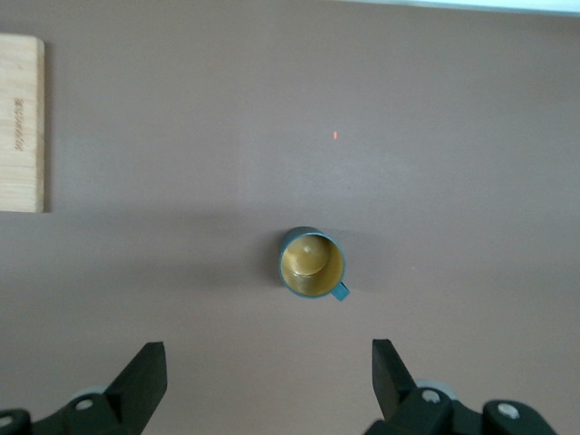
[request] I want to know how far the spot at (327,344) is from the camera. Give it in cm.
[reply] ~53.4 cm
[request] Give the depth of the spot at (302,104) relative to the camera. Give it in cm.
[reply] ~50.8 cm
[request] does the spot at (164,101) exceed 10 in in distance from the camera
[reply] yes
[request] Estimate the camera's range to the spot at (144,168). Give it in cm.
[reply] ~50.4 cm
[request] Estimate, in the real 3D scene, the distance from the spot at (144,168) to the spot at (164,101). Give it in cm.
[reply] ~10.0 cm
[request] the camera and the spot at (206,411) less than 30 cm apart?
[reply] no
